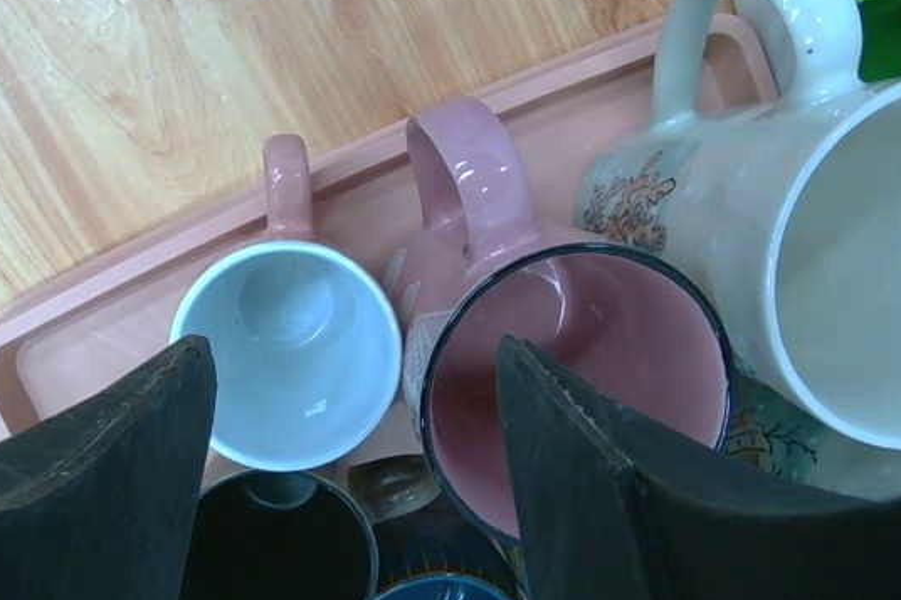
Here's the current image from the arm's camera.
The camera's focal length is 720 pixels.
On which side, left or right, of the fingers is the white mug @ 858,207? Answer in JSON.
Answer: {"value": "right"}
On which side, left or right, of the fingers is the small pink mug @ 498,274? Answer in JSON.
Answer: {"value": "right"}
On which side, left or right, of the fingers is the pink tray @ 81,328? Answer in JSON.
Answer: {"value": "left"}
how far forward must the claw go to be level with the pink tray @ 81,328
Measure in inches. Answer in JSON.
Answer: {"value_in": 3.3}
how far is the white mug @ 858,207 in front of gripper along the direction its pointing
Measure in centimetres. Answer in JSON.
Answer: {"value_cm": 8.8}
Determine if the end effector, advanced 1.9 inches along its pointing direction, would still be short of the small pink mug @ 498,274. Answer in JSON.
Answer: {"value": false}
